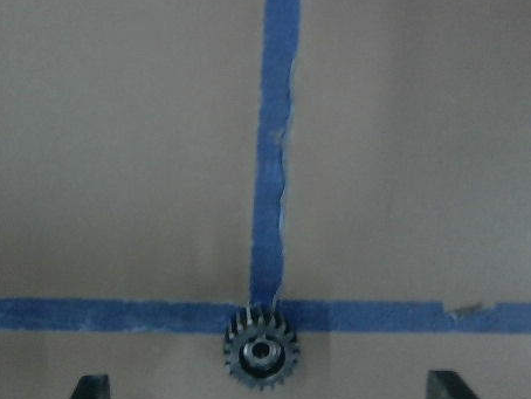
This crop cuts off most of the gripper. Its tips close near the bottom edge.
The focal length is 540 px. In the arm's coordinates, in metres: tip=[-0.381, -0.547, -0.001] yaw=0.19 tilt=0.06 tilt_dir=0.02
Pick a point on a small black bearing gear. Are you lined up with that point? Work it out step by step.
Small black bearing gear: at (262, 350)
Spot straight below the gripper: (265, 386)
Error right in the picture ≈ 0.000 m
Error up in the picture ≈ 0.010 m
Picture right, in the arm's axes = (cos(yaw), sin(yaw)) = (cos(0.19), sin(0.19)) = (0.982, 0.189)
Picture up, in the arm's axes = (-sin(yaw), cos(yaw)) = (-0.189, 0.982)
Move = error right · picture right + error up · picture up = 0.000 · (0.982, 0.189) + 0.010 · (-0.189, 0.982) = (-0.002, 0.010) m
Target = tip + move = (-0.381, -0.547) + (-0.002, 0.010) = (-0.383, -0.537) m
Distance to move = √((-0.002)² + 0.010²) = 0.010 m
Lined up (within 0.02 m)? 0.010 < 0.02, so yes
